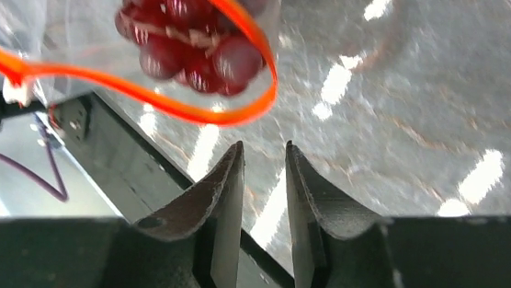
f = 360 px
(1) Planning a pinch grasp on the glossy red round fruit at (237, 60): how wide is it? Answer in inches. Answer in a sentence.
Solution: From the image, the width of the glossy red round fruit at (237, 60) is estimated at 0.8 in.
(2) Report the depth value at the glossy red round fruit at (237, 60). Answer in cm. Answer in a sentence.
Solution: The depth of the glossy red round fruit at (237, 60) is 14.4 cm.
